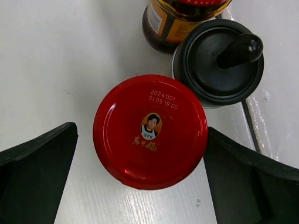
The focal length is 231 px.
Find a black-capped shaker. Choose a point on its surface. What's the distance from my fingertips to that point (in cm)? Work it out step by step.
Where the fingertips would meet: pixel (137, 130), depth: about 14.9 cm
Black-capped shaker: pixel (217, 61), depth: about 15.7 cm
Forward = object depth - fingertip depth = 15.7 - 14.9 = 0.8 cm
Right of the fingertips: about 5.4 cm
Down from the fingertips: about -4.6 cm
Distance = sqrt(forward^2 + right^2 + down^2) = sqrt(0.8^2 + 5.4^2 + (-4.6)^2) = 7.1 cm
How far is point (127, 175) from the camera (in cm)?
12.7
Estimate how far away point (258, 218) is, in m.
0.075
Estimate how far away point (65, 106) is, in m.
0.257
